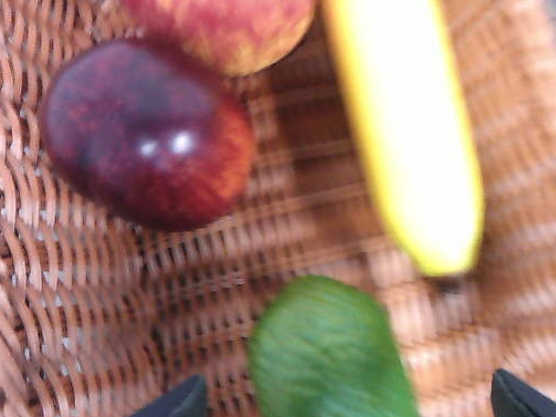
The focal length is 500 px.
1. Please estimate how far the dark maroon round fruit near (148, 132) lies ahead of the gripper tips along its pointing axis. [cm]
5.1 centimetres or so.
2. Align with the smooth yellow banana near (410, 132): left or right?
From what I can see, right.
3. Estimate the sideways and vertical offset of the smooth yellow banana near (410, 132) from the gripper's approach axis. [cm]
The alignment correction needed for the smooth yellow banana near (410, 132) in the gripper's own frame is 2.0 centimetres to the right and 5.3 centimetres up.
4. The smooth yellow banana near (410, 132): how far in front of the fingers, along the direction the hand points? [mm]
75 millimetres along the approach axis.
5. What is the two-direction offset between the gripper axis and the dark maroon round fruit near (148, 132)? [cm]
Aligning the claw with the dark maroon round fruit near (148, 132) in the tool frame takes 6.2 centimetres to the left and 5.6 centimetres up.
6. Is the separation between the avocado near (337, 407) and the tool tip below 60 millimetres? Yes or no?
yes
